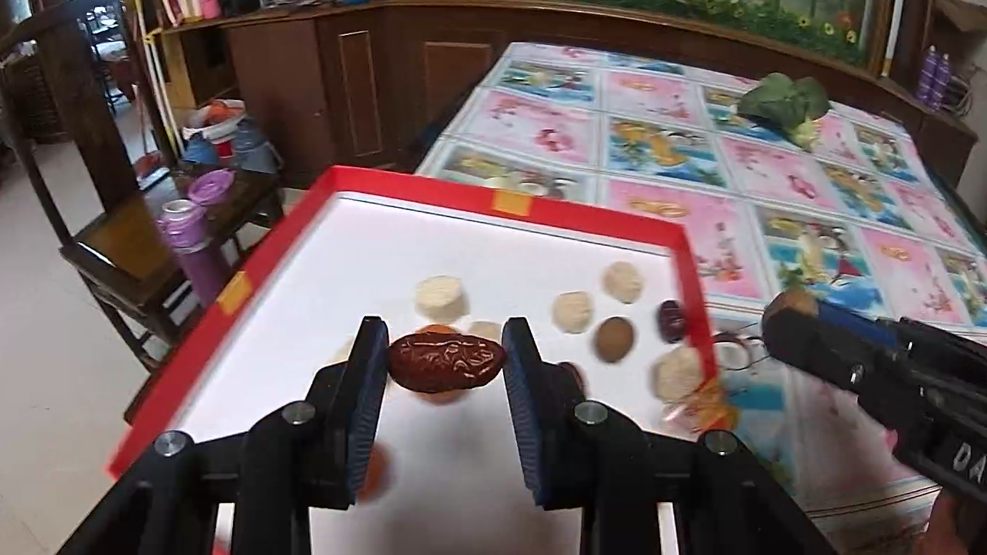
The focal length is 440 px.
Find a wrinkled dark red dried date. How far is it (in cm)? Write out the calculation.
Pixel: (447, 361)
Endpoints: (447, 333), (447, 390)
Size in pixels = 390 - 333 = 57 px
Actual size ~ 1.4 cm
Distance = focal length * actual size / size in pixels = 440 * 1.4 / 57 = 10.8 cm
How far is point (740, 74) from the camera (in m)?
1.095
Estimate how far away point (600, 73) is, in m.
0.571
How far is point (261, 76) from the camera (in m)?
1.450
